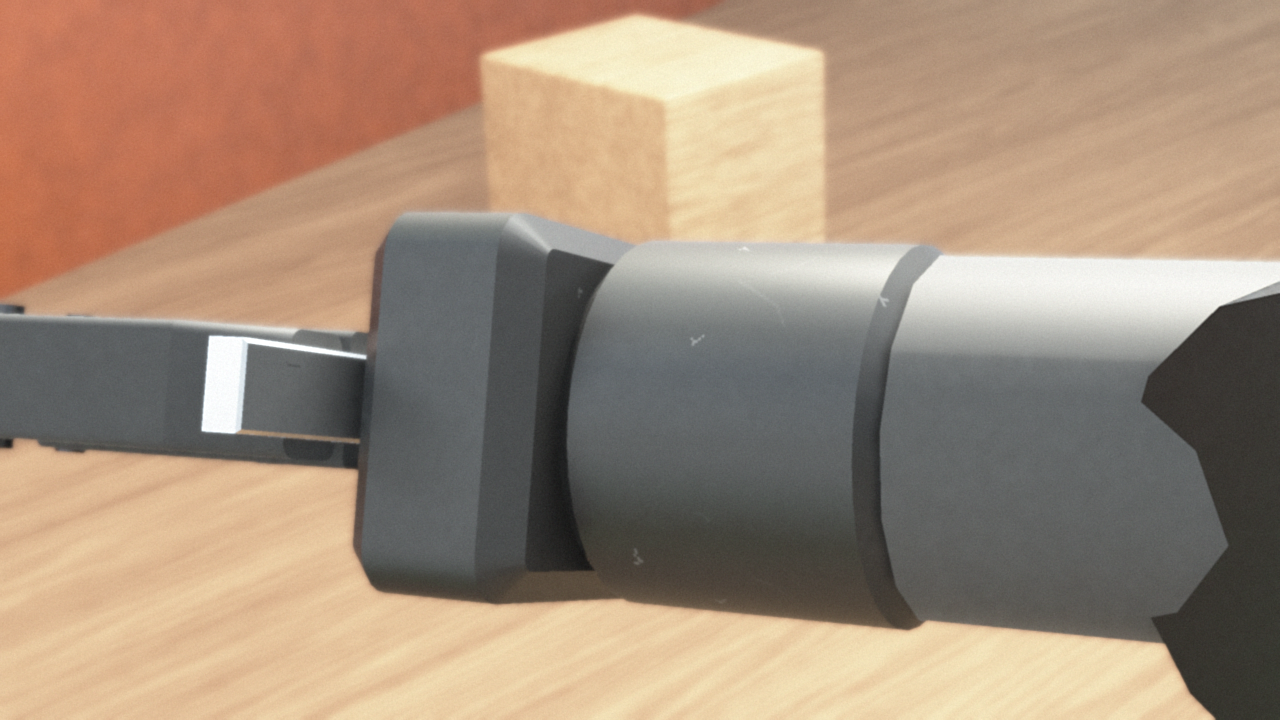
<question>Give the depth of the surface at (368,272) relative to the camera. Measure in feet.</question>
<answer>Estimated at 11.7 feet.</answer>
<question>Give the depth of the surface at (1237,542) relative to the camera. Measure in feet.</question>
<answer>Estimated at 0.8 feet.</answer>
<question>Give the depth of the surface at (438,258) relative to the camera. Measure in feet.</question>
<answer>Estimated at 0.9 feet.</answer>
